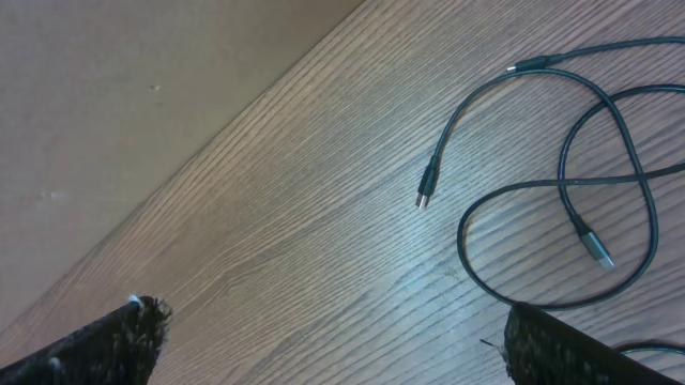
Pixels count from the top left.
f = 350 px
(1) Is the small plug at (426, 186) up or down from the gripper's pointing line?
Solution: Down
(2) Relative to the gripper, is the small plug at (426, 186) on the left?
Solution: No
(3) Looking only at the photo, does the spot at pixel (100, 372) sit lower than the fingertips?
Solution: Yes
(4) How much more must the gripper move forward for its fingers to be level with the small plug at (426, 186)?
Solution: About 23 centimeters
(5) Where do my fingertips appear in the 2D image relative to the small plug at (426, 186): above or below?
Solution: Below
